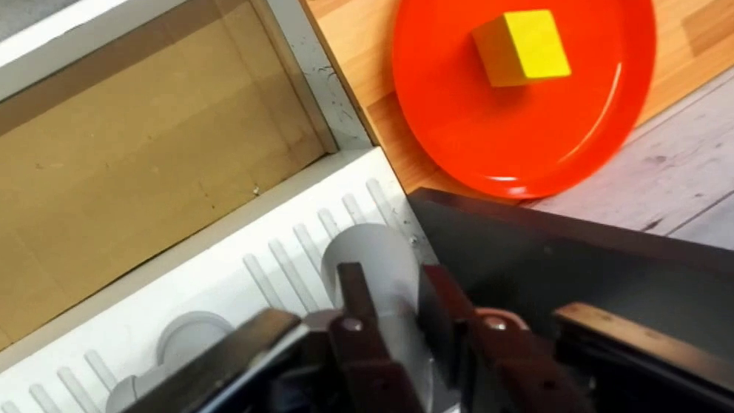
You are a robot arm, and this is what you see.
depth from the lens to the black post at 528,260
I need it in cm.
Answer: 23.2
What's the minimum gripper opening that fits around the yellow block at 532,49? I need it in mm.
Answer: 46
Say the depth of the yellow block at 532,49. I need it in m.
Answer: 0.294
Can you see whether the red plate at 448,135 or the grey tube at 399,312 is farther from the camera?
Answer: red plate
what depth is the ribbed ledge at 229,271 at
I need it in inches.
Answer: 13.4
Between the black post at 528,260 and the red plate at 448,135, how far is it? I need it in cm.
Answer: 12.8
